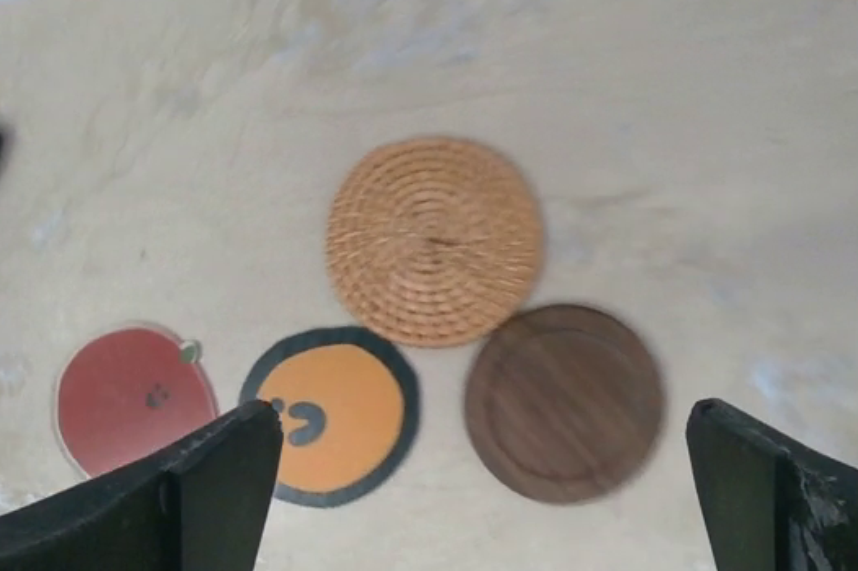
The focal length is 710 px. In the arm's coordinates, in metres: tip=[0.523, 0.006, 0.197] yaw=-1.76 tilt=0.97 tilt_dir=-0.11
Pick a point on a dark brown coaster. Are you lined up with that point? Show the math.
Dark brown coaster: at (566, 393)
Spot straight below the gripper: (532, 401)
Gap right in the picture: about 0.016 m
Gap up in the picture: about 0.003 m
Picture right, in the arm's axes = (cos(yaw), sin(yaw)) = (cos(-1.76), sin(-1.76)) = (-0.188, -0.982)
Picture up, in the arm's axes = (-sin(yaw), cos(yaw)) = (0.982, -0.188)
Move = gap right * picture right + gap up * picture up = 0.016 * (-0.188, -0.982) + 0.003 * (0.982, -0.188) = (0.000, -0.016) m
Target = tip + move = (0.523, 0.006) + (0.000, -0.016) = (0.523, -0.010) m
Distance to move = sqrt(0.000^2 + (-0.016)^2) = 0.016 m
Lined up (within 0.02 m)? 0.016 < 0.02, so yes
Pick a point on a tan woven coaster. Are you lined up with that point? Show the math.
Tan woven coaster: at (436, 234)
Spot straight below the gripper: (532, 401)
Gap right in the picture: about -0.043 m
Gap up in the picture: about 0.076 m
Picture right, in the arm's axes = (cos(yaw), sin(yaw)) = (cos(-1.76), sin(-1.76)) = (-0.188, -0.982)
Picture up, in the arm's axes = (-sin(yaw), cos(yaw)) = (0.982, -0.188)
Move = gap right * picture right + gap up * picture up = -0.043 * (-0.188, -0.982) + 0.076 * (0.982, -0.188) = (0.083, 0.028) m
Target = tip + move = (0.523, 0.006) + (0.083, 0.028) = (0.606, 0.034) m
Distance to move = sqrt(0.083^2 + 0.028^2) = 0.088 m
Lined up (within 0.02 m)? 0.088 >= 0.02, so no
